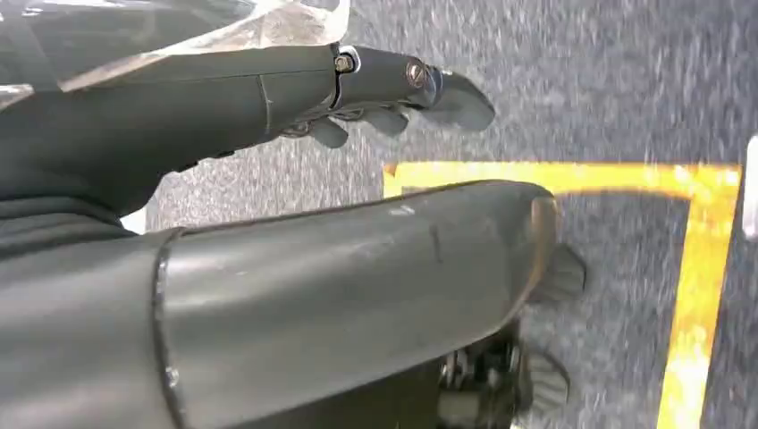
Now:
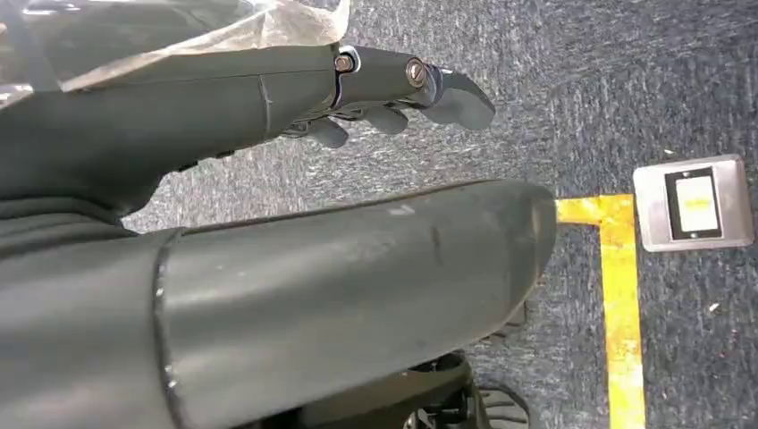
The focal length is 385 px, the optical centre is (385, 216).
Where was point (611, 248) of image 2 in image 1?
[701, 224]
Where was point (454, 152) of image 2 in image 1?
[532, 101]
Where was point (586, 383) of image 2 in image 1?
[640, 365]
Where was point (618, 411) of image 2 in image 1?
[670, 400]
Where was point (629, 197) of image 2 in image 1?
[737, 168]
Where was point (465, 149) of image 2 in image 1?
[545, 98]
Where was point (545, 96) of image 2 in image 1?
[653, 43]
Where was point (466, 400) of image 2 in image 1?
[510, 351]
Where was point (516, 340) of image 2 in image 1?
[568, 310]
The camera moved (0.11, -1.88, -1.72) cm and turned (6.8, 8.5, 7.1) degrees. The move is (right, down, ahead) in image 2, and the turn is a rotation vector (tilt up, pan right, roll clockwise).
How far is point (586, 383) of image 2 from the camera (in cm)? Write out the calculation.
In image 1: (640, 365)
Lens distortion: small
With the camera's turn undone = (640, 365) rotated by (-6.8, -8.5, -7.1) degrees = (592, 376)
Parallax in y = 376 - 383 = -7 px, too small to triangulate
Depth by eye ≈ 56.8 cm
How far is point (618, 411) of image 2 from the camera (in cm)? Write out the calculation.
In image 1: (670, 400)
Lens distortion: small
With the camera's turn undone = (670, 400) rotated by (-6.8, -8.5, -7.1) degrees = (624, 405)
Parallax in x = 624 - 618 = 6 px, too small to triangulate
Depth by eye ≈ 55.0 cm
